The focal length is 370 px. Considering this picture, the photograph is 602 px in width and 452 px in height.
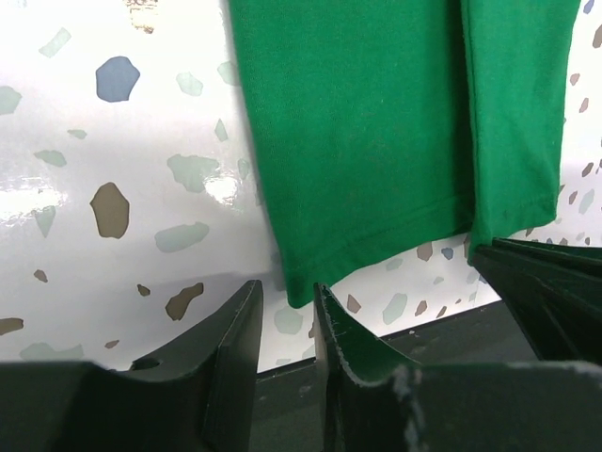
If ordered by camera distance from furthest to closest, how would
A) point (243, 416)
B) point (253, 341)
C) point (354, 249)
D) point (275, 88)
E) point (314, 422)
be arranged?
point (314, 422), point (354, 249), point (275, 88), point (253, 341), point (243, 416)

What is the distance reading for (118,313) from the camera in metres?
0.144

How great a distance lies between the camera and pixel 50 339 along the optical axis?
0.135 meters

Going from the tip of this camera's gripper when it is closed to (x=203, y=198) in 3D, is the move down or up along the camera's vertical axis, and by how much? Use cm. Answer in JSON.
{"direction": "up", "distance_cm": 3.7}

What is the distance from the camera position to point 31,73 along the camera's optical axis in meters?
0.111

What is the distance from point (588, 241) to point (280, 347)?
27.8 cm

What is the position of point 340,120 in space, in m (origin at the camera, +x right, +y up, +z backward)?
(0.014, 0.047, -0.159)

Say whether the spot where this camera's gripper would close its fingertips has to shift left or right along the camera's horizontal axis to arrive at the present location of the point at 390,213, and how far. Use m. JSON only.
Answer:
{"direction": "right", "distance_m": 0.051}

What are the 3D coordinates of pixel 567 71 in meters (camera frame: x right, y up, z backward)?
(0.155, 0.094, -0.216)

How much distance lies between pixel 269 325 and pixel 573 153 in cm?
24.1

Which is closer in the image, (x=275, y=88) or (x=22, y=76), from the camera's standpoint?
(x=22, y=76)

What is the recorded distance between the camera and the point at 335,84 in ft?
0.504

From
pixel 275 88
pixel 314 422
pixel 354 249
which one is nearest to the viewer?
pixel 275 88

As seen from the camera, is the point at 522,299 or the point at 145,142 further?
the point at 522,299

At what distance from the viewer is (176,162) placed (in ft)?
0.451

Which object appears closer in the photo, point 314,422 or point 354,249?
point 354,249

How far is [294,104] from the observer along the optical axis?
0.487ft

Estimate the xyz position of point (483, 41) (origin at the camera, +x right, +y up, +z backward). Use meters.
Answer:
(0.085, 0.090, -0.175)

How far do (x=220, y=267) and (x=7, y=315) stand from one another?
0.249ft

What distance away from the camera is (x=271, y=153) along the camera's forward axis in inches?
5.87

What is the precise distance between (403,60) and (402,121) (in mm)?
26

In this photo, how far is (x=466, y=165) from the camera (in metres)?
0.203

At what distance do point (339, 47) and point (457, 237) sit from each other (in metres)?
0.135

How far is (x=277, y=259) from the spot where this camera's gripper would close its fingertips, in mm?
25

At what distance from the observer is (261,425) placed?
0.624ft

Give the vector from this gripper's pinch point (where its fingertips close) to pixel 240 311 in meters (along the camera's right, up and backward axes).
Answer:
(-0.012, 0.000, 0.040)
